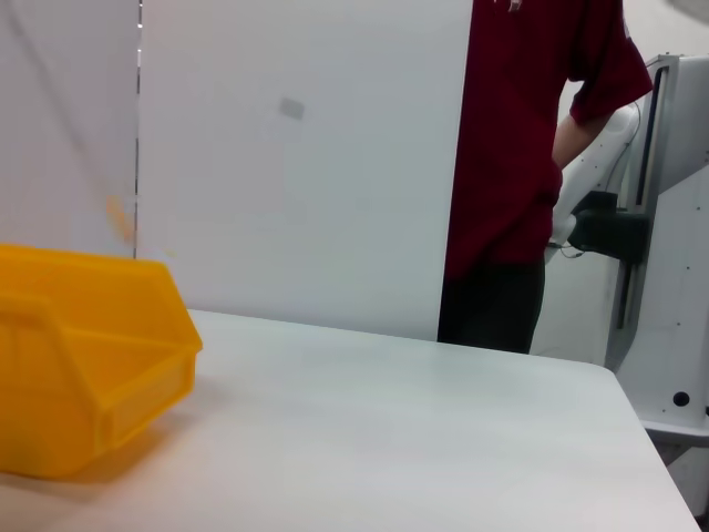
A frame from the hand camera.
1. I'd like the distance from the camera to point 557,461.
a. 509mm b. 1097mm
a
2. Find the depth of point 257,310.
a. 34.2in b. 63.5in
a
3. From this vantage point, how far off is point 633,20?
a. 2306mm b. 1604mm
a
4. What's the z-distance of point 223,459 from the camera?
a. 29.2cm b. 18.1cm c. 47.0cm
c
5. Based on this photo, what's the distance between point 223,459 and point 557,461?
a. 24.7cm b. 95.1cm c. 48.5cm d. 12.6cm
a
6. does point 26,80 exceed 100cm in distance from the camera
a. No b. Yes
a
